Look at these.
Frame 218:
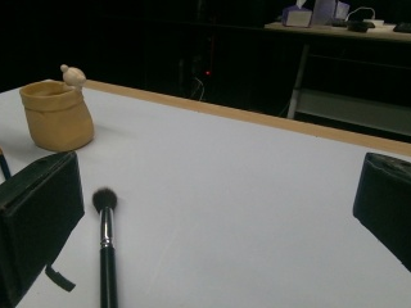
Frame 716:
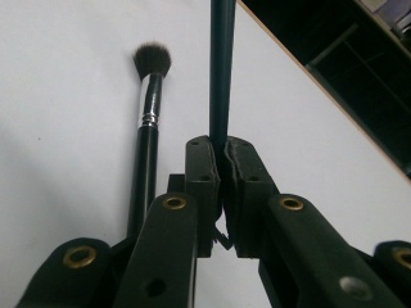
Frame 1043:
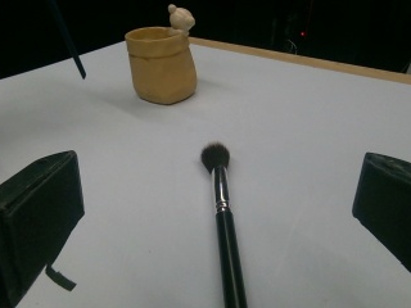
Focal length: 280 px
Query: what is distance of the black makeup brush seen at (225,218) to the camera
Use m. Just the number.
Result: 0.183
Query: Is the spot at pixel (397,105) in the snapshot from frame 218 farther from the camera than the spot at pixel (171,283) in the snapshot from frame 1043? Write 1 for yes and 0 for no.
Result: 1
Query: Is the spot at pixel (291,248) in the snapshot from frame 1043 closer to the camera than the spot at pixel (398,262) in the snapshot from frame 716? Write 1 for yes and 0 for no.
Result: 0
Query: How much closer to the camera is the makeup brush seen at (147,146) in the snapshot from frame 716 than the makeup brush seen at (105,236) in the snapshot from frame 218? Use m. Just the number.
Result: 0.085
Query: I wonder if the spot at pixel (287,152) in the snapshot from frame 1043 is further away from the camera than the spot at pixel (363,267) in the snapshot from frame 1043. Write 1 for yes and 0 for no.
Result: 1
